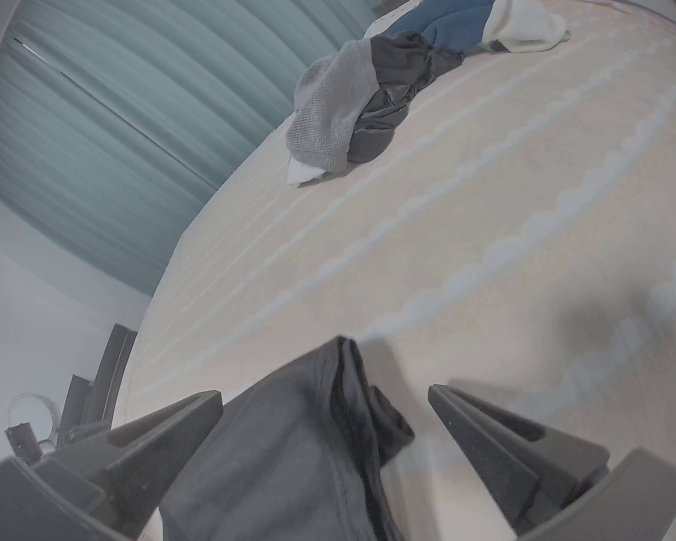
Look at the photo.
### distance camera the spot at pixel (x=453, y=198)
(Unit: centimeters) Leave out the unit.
16

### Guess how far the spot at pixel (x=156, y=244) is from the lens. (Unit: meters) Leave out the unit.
1.63

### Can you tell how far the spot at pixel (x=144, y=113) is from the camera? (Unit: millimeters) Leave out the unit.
947

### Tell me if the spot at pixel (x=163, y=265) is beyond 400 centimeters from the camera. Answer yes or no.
no

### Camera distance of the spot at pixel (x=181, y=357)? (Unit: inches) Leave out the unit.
13

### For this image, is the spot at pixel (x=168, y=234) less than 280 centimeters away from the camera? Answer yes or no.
yes

